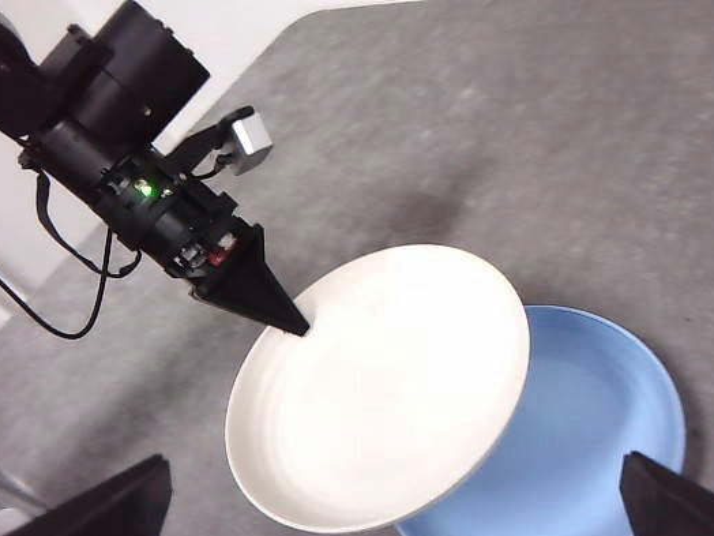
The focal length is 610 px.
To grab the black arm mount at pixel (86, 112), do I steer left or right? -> left
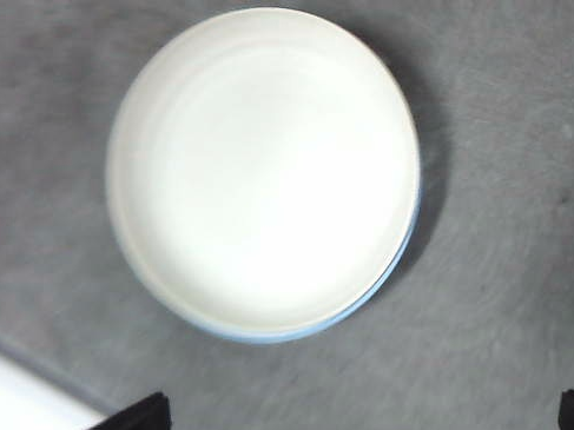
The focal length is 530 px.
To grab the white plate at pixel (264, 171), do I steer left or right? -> left
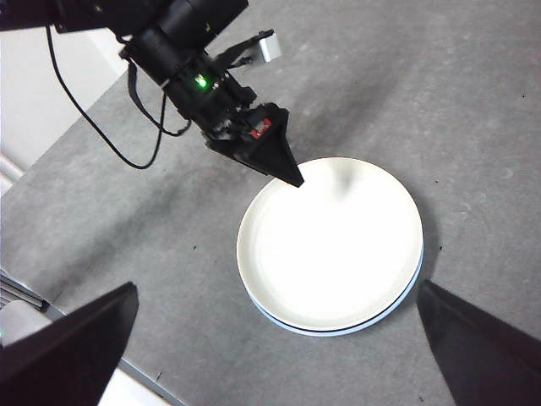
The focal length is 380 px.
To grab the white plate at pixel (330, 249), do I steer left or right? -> right
